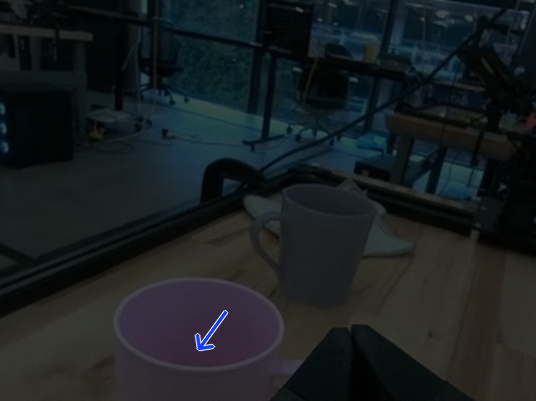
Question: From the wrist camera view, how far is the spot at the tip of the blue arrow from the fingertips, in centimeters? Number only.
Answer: 19.2

